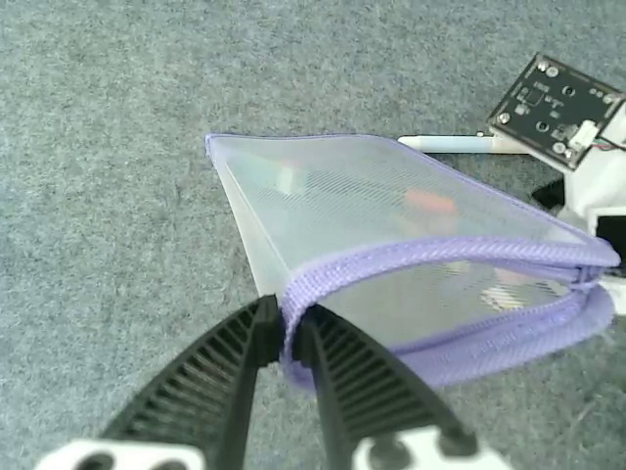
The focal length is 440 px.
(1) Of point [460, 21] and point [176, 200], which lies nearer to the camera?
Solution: Point [176, 200] is closest.
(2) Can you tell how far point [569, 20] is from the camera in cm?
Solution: I'd say 37.2 centimeters.
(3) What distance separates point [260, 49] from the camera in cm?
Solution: Approximately 32.4 centimeters.
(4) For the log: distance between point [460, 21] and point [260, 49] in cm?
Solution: ~16.3 centimeters
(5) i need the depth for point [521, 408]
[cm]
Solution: The camera is 31.2 centimeters from point [521, 408].
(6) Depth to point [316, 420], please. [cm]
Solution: It's roughly 28.9 centimeters from the lens.
